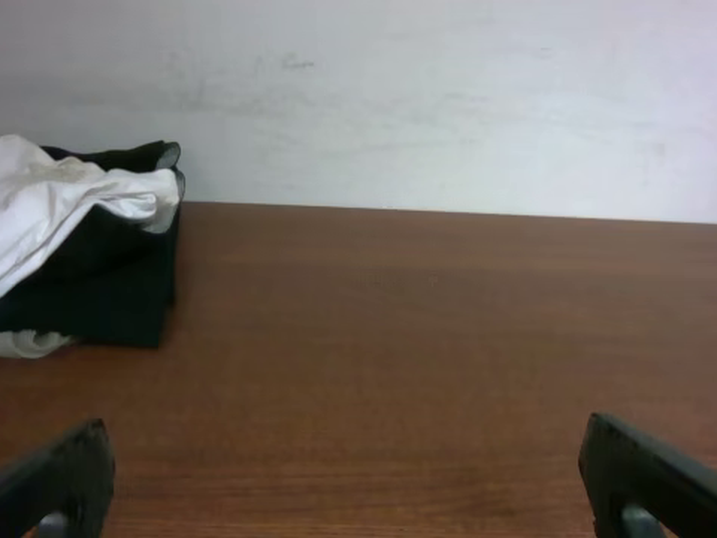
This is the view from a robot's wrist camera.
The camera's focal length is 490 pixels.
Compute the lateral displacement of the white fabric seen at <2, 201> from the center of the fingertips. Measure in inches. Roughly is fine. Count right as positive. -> -11
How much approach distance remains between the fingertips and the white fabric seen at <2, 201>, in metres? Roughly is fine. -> 0.29
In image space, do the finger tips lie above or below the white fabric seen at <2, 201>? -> below
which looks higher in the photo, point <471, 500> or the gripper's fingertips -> the gripper's fingertips
